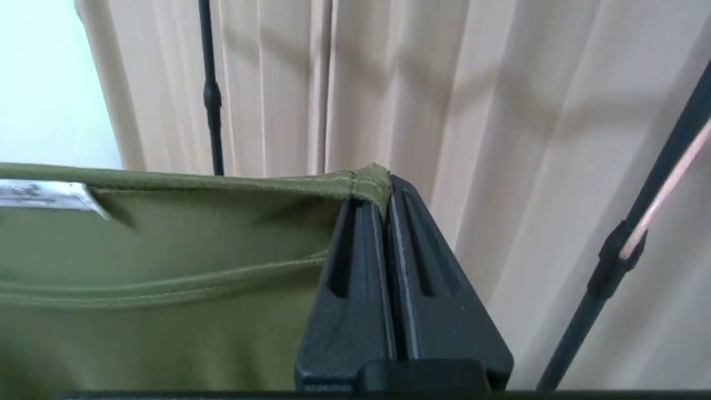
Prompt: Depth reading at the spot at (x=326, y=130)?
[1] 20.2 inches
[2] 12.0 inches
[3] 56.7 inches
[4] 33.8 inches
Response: [4] 33.8 inches

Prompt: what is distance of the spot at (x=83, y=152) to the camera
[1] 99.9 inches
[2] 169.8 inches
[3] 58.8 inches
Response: [3] 58.8 inches

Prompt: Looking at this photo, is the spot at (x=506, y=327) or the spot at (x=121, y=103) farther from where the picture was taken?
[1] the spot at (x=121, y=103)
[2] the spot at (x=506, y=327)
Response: [1] the spot at (x=121, y=103)

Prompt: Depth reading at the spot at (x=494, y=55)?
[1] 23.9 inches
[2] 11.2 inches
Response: [1] 23.9 inches

